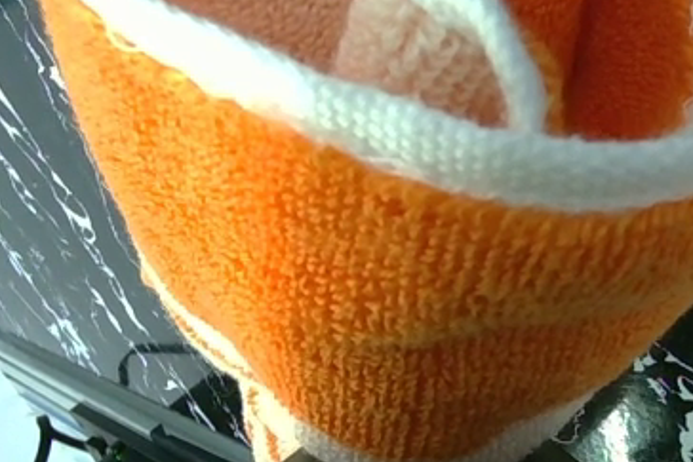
jaw tip to the orange towel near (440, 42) distance: 8.9 cm
